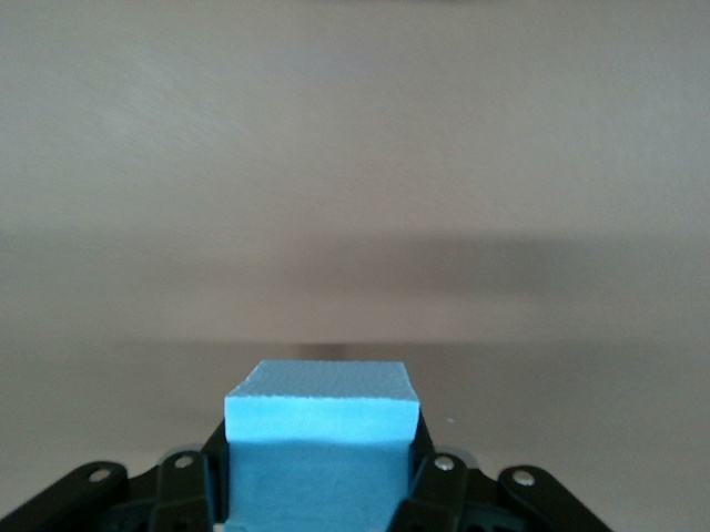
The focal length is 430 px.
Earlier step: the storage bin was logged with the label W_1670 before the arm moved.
Distance, the small light sky-blue matte cube at column 320, row 444 to point column 415, row 50?
Answer: About 17.4cm.
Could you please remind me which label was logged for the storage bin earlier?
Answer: The label was W_1670.
What depth does the camera see the small light sky-blue matte cube at column 320, row 444 at?
Answer: About 12.6cm.
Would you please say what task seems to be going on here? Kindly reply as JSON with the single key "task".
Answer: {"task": "grasping and holding a block"}
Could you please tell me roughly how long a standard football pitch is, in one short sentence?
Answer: A standard football pitch is roughly 105 metres long.
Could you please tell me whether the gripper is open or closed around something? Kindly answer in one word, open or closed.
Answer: Closed
What's the 3D distance point column 31, row 310 to point column 85, row 92?
Answer: About 11.3cm.
How much greater is the camera distance to point column 624, row 474 than to point column 617, row 142?
Answer: About 3.7cm.
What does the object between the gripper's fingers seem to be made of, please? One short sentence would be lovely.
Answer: It seems to be made of foam or a similar soft, matte material.
